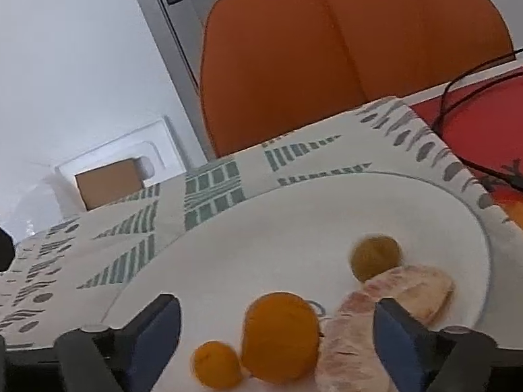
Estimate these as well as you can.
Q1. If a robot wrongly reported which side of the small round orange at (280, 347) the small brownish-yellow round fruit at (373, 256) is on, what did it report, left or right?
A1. Left

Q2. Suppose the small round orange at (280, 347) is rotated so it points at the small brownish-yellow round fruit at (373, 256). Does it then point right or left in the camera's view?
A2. Right

